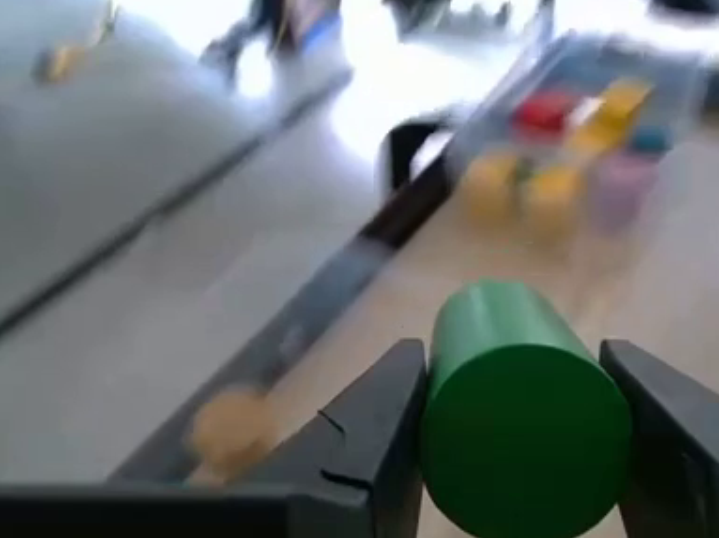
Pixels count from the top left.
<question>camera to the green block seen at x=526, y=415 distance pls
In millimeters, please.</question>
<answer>81 millimeters from the camera.</answer>
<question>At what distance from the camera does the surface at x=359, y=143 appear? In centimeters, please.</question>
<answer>The surface at x=359, y=143 sits about 208.4 centimeters away.</answer>
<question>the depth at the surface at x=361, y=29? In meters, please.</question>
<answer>2.725 meters or so.</answer>
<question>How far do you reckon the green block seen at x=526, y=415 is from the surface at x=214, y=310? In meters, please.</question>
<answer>I get 0.228 meters.</answer>
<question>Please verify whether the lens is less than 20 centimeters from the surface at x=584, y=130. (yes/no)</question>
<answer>no</answer>
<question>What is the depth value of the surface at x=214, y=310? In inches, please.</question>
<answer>Roughly 11.5 inches from the viewpoint.</answer>
